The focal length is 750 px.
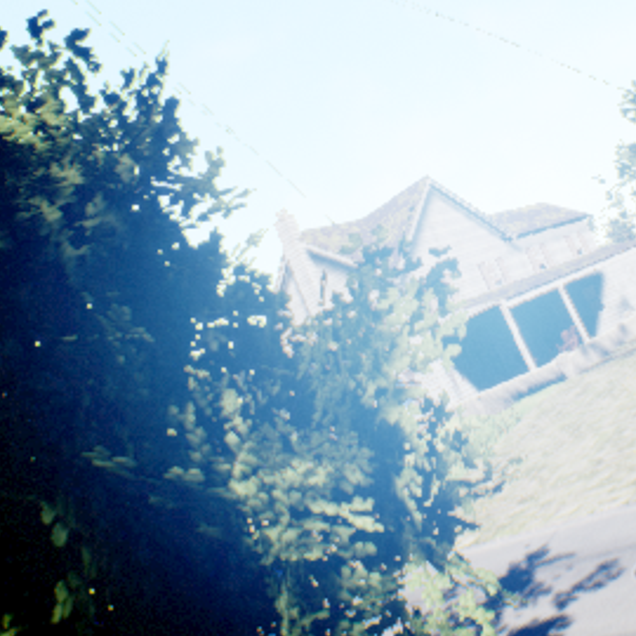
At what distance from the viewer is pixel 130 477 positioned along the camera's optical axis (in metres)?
3.17

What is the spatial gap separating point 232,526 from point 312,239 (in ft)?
116

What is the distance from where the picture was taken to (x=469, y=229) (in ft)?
133

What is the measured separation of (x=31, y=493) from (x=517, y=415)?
26934 mm

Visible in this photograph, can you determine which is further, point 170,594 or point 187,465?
point 170,594

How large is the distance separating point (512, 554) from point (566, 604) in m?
3.65

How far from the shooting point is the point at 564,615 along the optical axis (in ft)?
35.2

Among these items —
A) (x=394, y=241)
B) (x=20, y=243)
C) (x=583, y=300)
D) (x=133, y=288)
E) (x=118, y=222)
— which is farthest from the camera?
(x=583, y=300)

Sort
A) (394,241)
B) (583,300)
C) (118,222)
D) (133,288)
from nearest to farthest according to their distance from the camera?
(118,222) → (133,288) → (394,241) → (583,300)

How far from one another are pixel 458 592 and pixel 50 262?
12.1 m

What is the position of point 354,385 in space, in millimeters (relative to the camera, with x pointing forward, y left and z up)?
(4343, -225, -340)

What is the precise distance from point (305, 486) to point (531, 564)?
1081cm

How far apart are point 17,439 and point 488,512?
54.7 feet

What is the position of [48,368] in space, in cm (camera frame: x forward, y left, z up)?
(404, 125, -19)

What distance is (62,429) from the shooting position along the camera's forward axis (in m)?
4.21

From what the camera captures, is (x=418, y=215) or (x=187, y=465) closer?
(x=187, y=465)

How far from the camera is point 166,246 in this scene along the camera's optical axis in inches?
187

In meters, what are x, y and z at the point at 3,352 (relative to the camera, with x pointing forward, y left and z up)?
(3.83, 1.37, -0.10)

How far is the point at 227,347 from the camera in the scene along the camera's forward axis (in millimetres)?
5347

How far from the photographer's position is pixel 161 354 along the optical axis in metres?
4.19

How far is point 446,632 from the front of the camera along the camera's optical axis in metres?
4.31

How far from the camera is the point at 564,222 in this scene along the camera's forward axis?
46.2m

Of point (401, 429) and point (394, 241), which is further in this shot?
point (394, 241)
